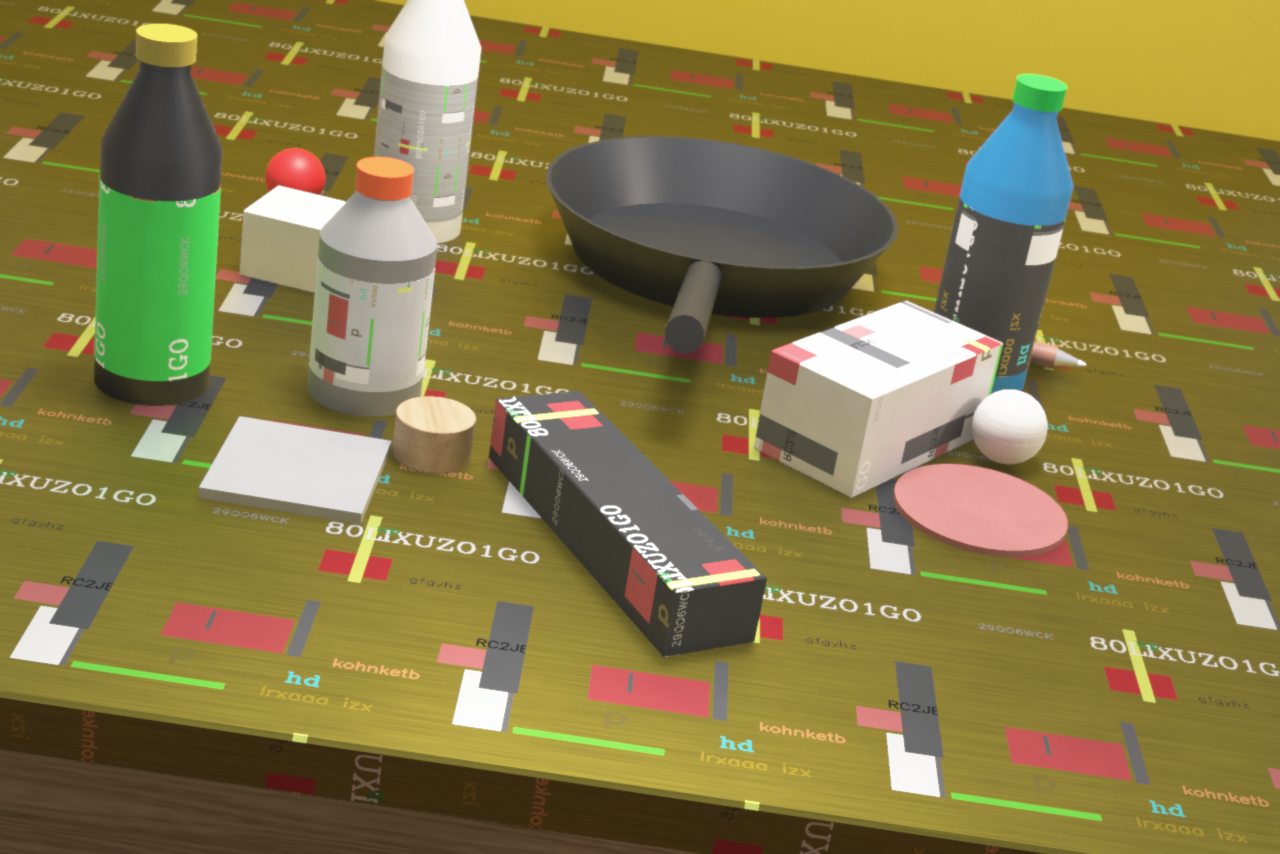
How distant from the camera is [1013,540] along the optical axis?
3.643 ft

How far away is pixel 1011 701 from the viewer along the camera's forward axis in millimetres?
975

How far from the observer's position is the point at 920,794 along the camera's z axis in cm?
89.7

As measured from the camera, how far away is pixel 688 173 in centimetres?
150.4

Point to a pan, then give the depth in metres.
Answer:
[717, 224], 1.474 metres

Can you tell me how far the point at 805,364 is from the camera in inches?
44.66

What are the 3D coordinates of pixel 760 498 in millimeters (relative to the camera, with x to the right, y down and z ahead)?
(65, 39, 1121)

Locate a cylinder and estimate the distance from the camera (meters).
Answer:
(433, 434), 1.082 meters

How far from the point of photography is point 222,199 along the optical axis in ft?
4.571

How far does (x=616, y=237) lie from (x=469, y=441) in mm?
262

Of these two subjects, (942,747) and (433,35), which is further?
(433,35)

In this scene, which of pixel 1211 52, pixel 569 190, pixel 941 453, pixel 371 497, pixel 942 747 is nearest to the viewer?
pixel 942 747

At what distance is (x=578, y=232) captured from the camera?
1.351m

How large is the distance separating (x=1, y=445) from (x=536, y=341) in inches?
13.33

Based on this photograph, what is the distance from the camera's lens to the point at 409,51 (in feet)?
4.324

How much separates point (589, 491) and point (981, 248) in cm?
34.7

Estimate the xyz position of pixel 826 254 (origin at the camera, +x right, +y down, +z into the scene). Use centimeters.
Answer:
(13.0, -12.0, 145.2)

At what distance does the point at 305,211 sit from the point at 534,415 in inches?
10.77

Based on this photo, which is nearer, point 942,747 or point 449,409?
point 942,747
